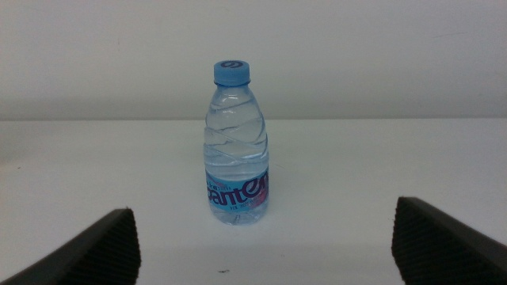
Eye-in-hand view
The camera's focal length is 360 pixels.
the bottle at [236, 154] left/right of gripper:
left
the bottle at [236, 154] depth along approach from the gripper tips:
0.194 m
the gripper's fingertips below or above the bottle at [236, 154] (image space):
below
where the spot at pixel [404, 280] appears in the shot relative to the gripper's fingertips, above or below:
below
